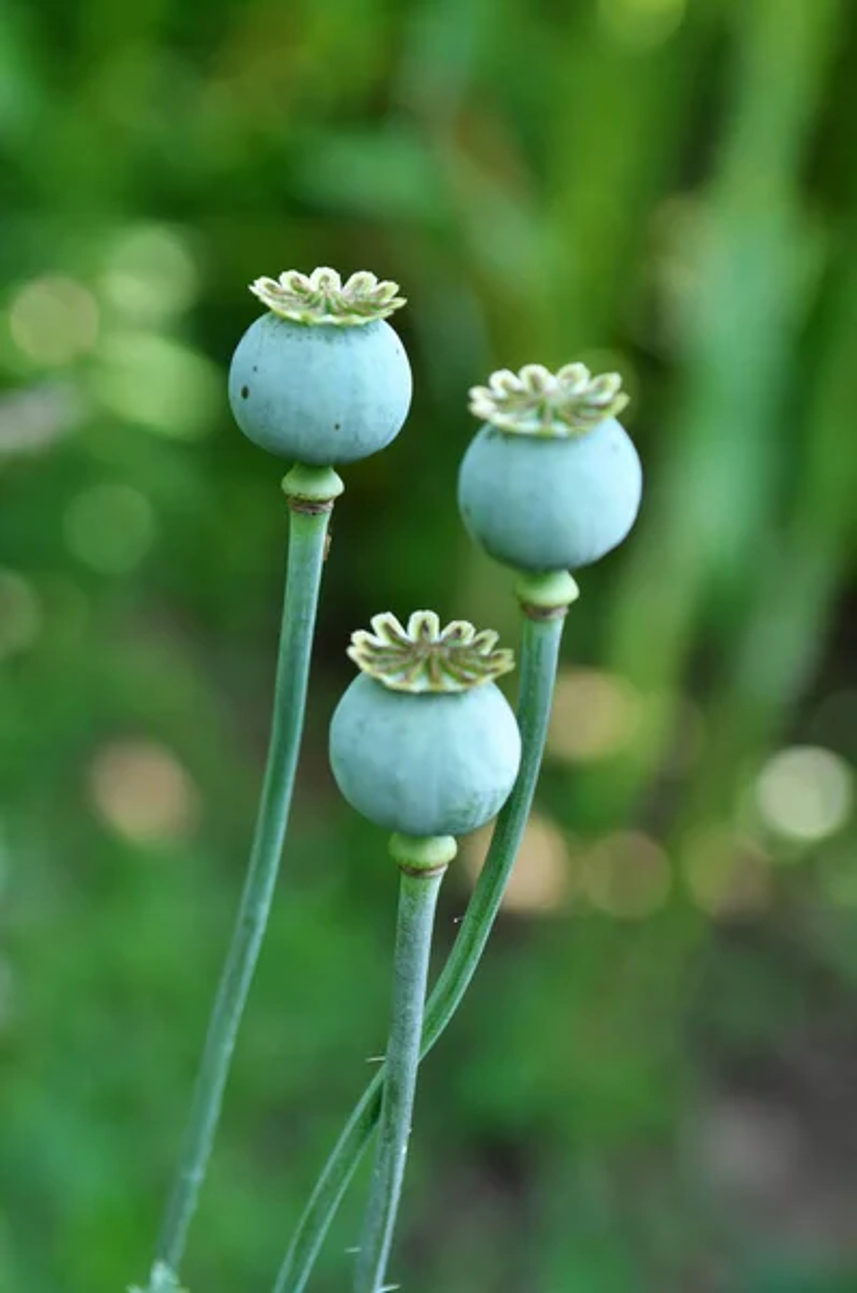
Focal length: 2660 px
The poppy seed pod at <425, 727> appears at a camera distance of 514 mm.
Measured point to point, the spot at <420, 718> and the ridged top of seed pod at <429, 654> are 13 mm apart.
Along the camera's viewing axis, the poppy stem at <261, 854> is 577 mm out.
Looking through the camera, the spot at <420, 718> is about 514 mm away.
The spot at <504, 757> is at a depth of 513 mm.
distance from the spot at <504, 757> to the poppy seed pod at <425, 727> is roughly 16 mm
